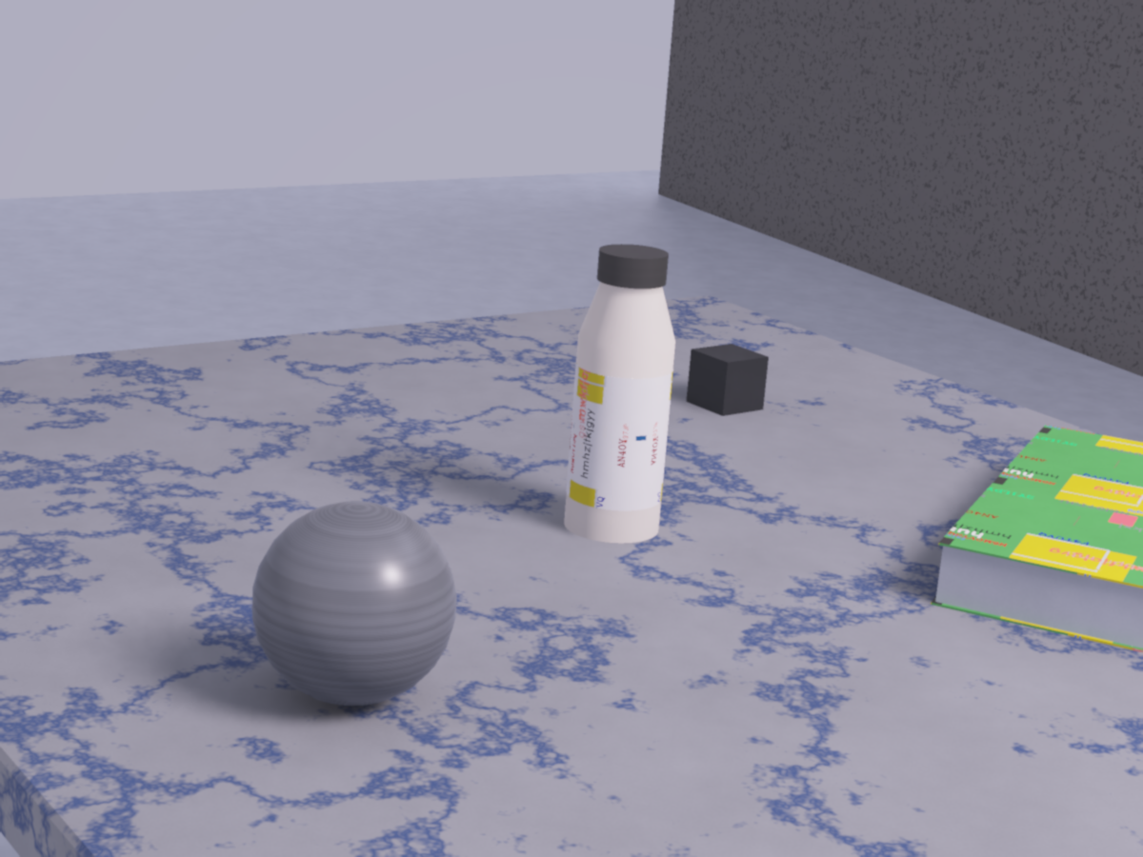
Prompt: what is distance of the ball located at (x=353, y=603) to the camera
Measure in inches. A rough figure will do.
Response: 25 inches

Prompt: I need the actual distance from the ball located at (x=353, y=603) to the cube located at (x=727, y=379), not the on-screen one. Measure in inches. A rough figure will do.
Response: 18 inches

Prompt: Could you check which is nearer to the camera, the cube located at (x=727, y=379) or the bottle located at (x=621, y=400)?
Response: the bottle

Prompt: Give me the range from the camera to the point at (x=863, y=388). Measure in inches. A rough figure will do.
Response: 44 inches

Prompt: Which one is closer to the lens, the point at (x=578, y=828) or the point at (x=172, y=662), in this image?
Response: the point at (x=578, y=828)

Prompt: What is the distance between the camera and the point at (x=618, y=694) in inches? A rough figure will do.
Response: 27 inches

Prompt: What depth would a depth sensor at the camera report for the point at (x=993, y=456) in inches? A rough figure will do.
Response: 40 inches

